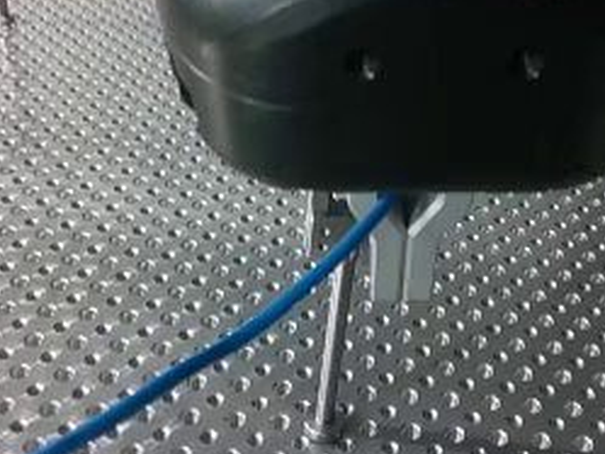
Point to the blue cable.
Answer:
(190, 367)

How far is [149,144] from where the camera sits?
1.673 feet

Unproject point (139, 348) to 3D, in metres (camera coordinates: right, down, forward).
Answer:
(-0.078, 0.059, 0.361)

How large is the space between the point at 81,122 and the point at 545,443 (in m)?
0.37

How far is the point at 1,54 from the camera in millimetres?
599

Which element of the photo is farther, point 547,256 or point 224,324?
point 547,256

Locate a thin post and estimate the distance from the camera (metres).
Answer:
(334, 336), 0.292 metres

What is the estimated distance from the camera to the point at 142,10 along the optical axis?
68.8 centimetres

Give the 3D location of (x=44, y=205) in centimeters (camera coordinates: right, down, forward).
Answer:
(-15.1, -1.3, 44.7)

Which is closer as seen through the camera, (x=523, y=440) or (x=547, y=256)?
(x=523, y=440)

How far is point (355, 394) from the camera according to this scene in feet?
1.14

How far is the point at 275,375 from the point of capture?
1.158 ft

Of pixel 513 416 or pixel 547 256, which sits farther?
pixel 547 256

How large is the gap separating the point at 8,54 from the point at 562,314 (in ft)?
1.51

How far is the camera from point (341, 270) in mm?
269

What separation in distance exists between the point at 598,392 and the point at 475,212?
151 millimetres

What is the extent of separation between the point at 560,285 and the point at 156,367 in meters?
0.23

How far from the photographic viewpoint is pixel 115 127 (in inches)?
20.63

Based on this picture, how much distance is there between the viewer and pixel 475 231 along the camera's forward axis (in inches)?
17.93
